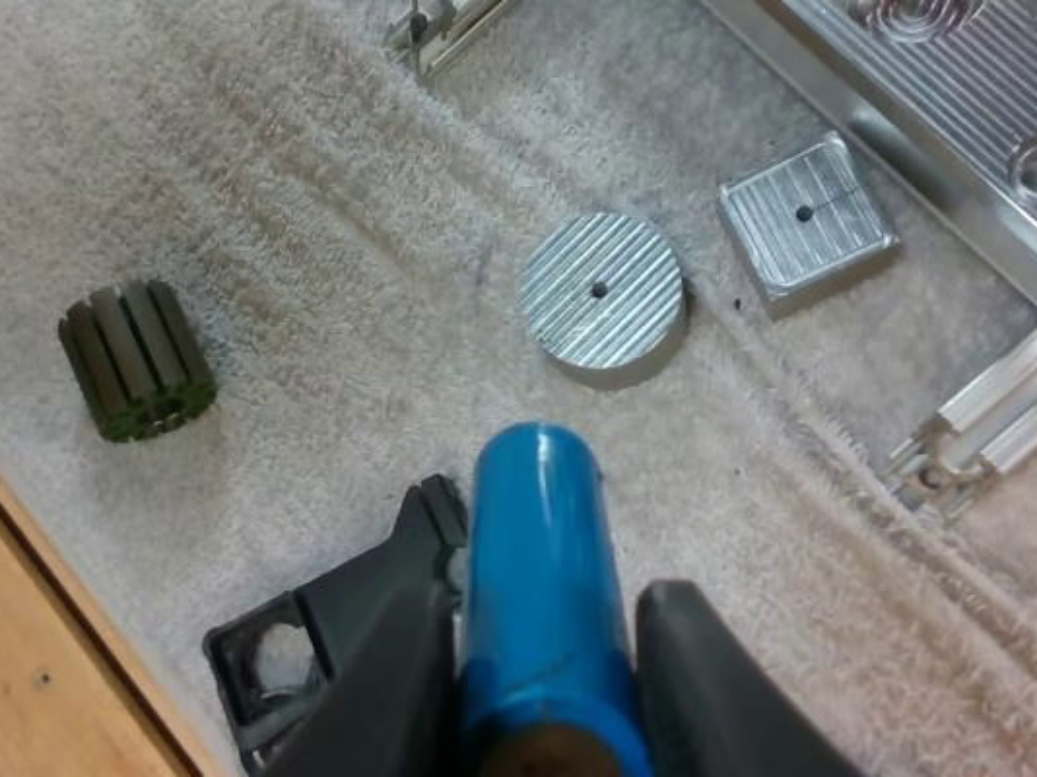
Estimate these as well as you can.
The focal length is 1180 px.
**Question:** Answer right or left: where is the blue cylinder relative to the square metal block at (x=806, y=224) in the photo?
**Answer:** left

**Question:** The square metal block at (x=806, y=224) remains still. In the picture, must the blue cylinder travel down or up to get to it?
**Answer:** up

**Question:** The blue cylinder is the target. Does the square metal block at (x=806, y=224) need to go farther from the camera or closer to it to reach it? Answer with one word.
**Answer:** closer

**Question:** Is the square metal block at (x=806, y=224) narrower than 22 millimeters or not?
**Answer:** nope

